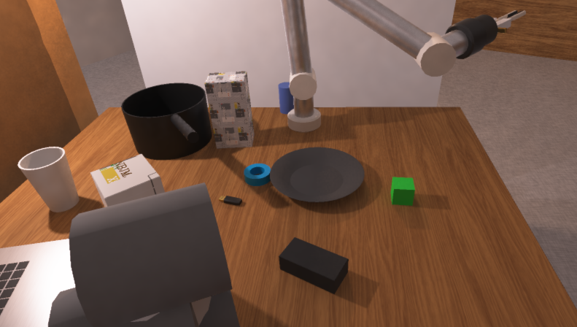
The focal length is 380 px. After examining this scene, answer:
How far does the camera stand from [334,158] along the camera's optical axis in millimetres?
851

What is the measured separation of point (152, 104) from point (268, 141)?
0.33 meters

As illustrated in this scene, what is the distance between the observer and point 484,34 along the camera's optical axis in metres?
0.76

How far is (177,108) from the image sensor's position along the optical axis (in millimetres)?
1042

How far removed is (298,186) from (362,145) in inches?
8.65

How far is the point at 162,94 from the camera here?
1013 millimetres

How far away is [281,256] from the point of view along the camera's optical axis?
59.4 cm

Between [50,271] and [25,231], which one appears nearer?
[50,271]

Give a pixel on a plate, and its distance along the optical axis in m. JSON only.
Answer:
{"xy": [316, 174], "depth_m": 0.818}

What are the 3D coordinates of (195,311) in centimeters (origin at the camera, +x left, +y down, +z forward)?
(8.7, 13.8, 35.4)

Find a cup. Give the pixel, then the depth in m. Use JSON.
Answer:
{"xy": [51, 177], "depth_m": 0.716}

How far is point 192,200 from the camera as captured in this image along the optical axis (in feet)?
1.06

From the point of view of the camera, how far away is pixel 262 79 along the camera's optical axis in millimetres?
1361

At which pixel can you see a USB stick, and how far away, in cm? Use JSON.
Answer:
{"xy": [230, 200], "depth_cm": 75.3}

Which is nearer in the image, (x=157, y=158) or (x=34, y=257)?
(x=34, y=257)

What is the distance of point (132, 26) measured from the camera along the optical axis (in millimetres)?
1307

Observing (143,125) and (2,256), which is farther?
(143,125)

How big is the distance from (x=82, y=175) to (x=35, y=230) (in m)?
0.18

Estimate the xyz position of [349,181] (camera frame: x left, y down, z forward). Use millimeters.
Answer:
(-125, 37, 784)

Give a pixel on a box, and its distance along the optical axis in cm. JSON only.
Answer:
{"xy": [314, 265], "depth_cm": 57.6}

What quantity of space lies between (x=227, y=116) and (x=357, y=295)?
0.51 metres
